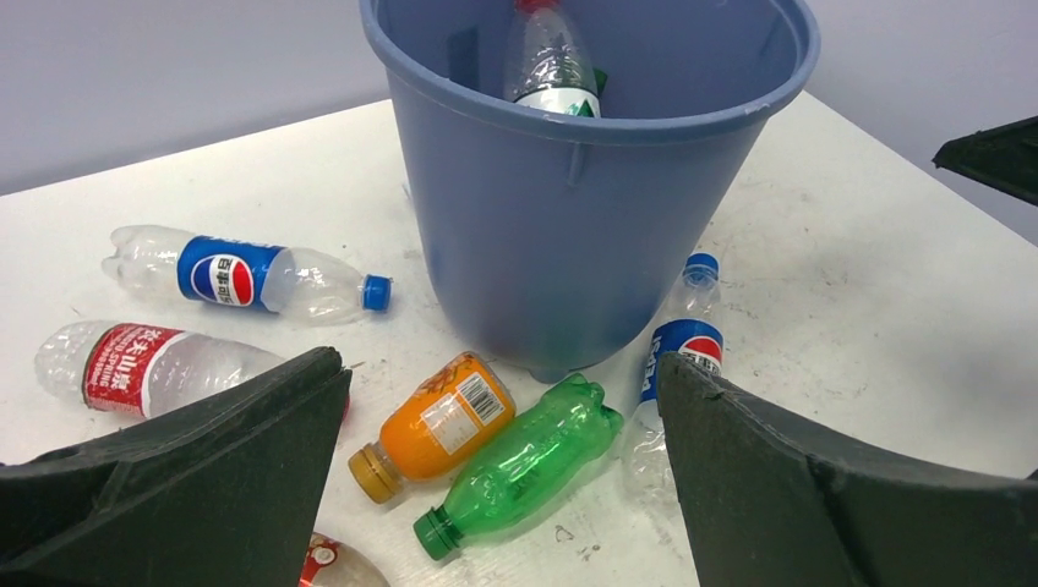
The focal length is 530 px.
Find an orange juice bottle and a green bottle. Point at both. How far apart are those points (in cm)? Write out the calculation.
Orange juice bottle: at (459, 409), depth ≈ 36.6 cm
Green bottle: at (560, 434), depth ≈ 36.7 cm
Gap in the image plane ≈ 7.2 cm
Depth gap = 36.7 - 36.6 = 0.1 cm
Total distance = √(gap in the image plane² + depth gap²) = √(7.2² + 0.1²) = 7.2 cm
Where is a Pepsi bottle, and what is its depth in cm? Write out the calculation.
Location: (167, 263)
Edge pixels: (113, 254), (389, 299)
Span in pixels = √((389 - 113)² + (299 - 254)²) = 280 px
Actual span ≈ 23.0 cm
Distance = focal length · actual span / span in pixels = 530 · 23.0 / 280 = 43.5 cm
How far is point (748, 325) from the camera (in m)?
0.499
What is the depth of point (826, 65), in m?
0.768
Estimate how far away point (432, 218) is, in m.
0.328
